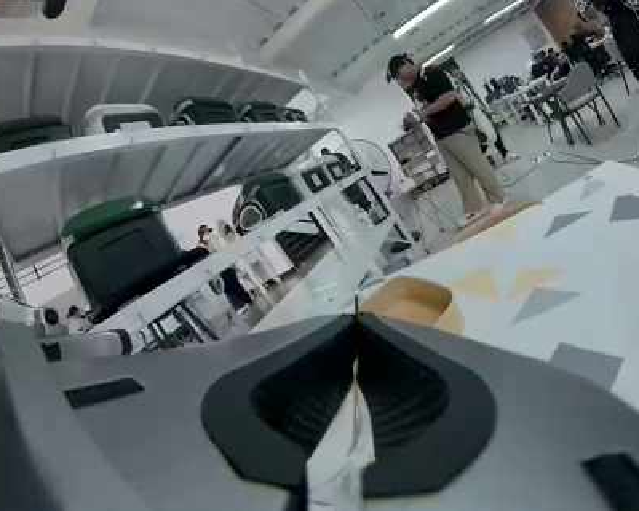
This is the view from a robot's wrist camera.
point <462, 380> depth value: 7.2 centimetres
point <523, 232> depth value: 30.3 centimetres
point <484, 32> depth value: 268.1 centimetres
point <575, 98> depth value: 114.1 centimetres
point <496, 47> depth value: 272.4 centimetres
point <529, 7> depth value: 190.4 centimetres
